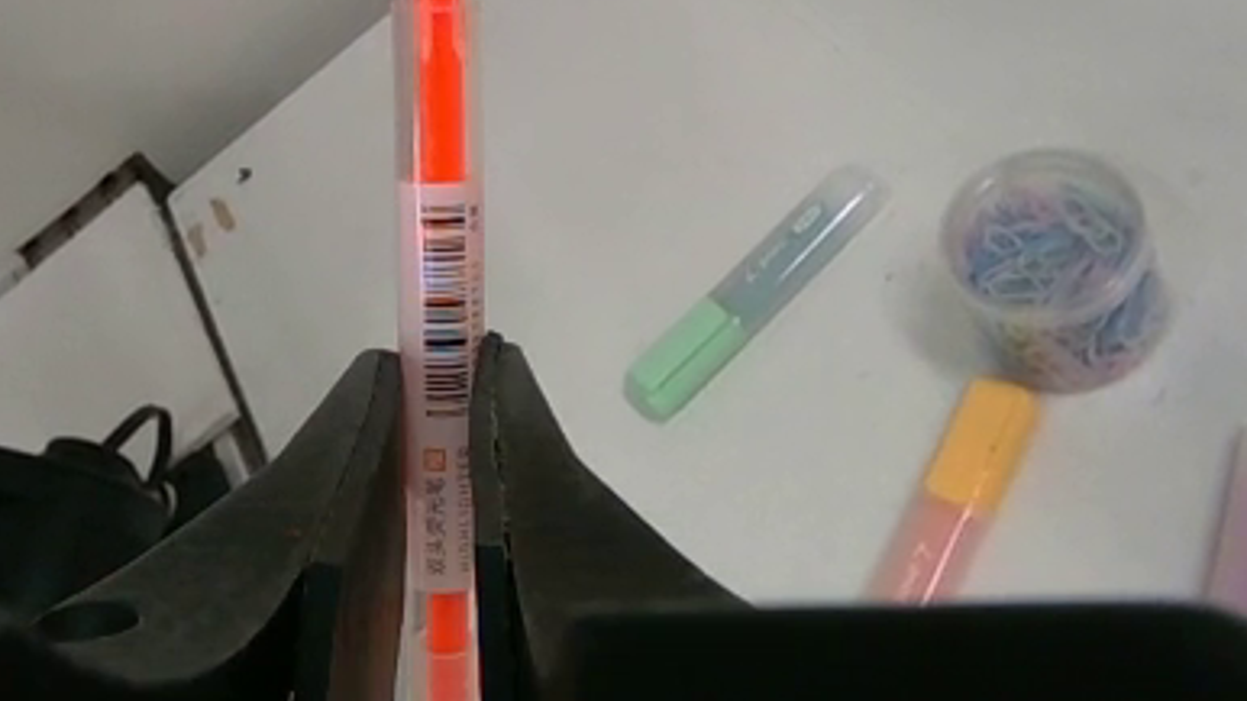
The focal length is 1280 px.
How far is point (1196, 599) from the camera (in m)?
0.351
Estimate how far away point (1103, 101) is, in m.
0.449
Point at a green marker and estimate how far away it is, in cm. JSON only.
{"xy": [718, 327], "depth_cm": 46.3}
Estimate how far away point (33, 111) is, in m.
0.691
